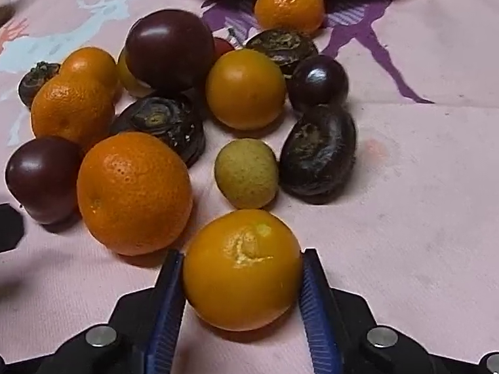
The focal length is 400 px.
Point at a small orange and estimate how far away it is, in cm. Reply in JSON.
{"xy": [241, 270], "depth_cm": 10.3}
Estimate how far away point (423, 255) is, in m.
0.129
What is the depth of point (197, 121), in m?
0.182
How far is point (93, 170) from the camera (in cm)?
13.6
